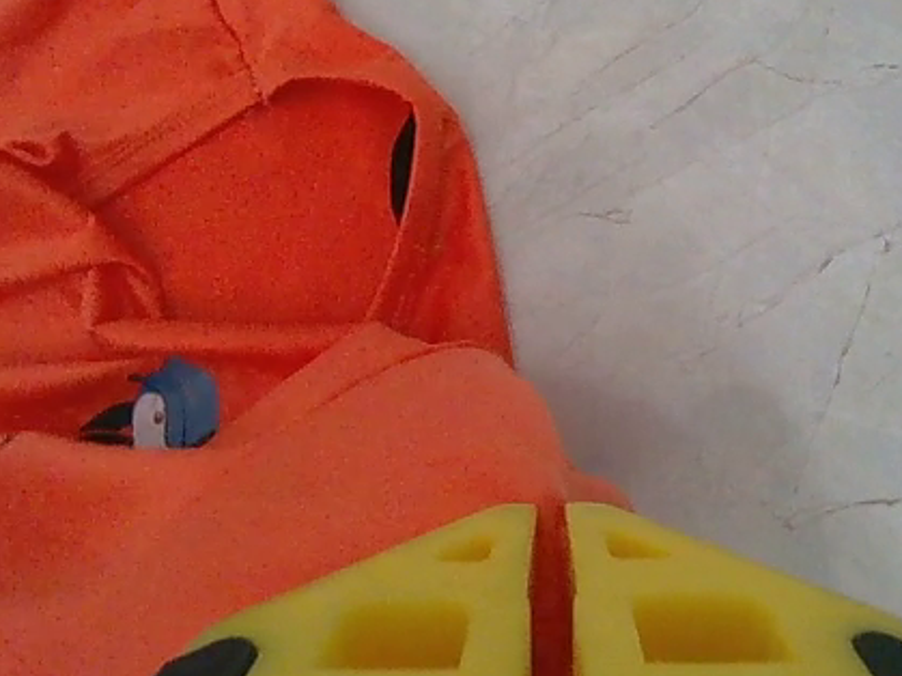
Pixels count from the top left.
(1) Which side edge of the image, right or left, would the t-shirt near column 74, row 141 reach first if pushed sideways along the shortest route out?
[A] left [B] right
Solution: [A]
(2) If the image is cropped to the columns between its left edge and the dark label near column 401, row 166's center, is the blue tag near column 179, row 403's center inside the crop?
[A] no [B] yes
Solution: [B]
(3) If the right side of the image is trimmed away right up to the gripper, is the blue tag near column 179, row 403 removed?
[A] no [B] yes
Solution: [A]
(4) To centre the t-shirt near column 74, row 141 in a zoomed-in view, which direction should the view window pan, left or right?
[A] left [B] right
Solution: [A]
